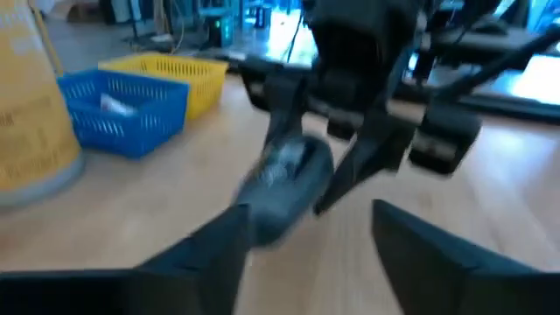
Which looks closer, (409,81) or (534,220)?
(534,220)

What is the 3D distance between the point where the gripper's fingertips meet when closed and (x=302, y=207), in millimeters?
34

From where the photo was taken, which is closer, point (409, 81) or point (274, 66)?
point (274, 66)

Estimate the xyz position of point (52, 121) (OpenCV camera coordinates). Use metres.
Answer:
(-0.191, -0.033, 0.233)

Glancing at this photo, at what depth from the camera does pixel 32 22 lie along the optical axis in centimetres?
20.9

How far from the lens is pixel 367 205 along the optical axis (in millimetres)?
271

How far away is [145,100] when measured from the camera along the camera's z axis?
38.5cm

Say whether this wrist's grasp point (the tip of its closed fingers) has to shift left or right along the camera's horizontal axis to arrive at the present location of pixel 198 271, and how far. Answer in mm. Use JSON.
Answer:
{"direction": "left", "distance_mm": 28}

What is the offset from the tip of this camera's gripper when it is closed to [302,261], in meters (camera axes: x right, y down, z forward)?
(0.005, 0.057, 0.103)

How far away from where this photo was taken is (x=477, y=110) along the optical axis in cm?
49.3

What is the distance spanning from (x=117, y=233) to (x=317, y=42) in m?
0.208

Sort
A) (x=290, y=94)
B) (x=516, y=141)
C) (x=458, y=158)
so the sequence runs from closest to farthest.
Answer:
(x=458, y=158) → (x=290, y=94) → (x=516, y=141)

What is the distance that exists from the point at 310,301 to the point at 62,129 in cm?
25.0

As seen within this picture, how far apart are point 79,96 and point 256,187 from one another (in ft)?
1.144

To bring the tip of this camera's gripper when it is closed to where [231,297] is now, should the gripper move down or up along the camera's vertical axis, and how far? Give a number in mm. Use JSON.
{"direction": "down", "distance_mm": 21}

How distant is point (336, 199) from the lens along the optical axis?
0.187m

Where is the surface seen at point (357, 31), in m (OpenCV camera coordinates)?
(0.043, -0.074, 0.162)

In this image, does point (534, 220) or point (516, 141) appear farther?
point (516, 141)

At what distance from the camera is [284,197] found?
0.138m

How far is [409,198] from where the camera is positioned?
28.2 cm

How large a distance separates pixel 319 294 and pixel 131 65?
439mm

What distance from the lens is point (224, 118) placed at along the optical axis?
41.7 centimetres

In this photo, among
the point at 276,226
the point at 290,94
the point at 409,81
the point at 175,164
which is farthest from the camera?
the point at 409,81

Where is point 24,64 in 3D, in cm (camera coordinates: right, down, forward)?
(-18.7, -7.0, 20.4)

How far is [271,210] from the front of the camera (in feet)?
0.432

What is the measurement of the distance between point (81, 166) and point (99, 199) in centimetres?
5.0

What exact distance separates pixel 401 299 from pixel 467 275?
3.3 centimetres
